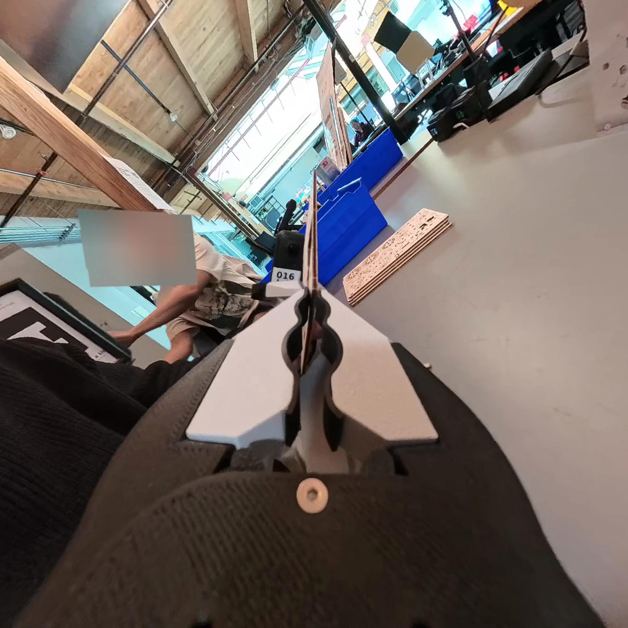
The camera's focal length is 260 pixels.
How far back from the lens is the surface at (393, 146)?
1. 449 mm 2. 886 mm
2. 886 mm
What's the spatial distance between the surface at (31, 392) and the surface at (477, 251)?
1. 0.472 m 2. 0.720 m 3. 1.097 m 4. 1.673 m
1. 0.472 m
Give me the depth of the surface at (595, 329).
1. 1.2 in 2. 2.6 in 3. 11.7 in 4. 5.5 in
4. 5.5 in
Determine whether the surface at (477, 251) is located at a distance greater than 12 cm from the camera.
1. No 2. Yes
2. Yes
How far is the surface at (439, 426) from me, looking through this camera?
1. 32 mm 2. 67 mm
2. 67 mm
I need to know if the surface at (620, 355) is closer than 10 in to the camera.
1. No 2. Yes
2. Yes
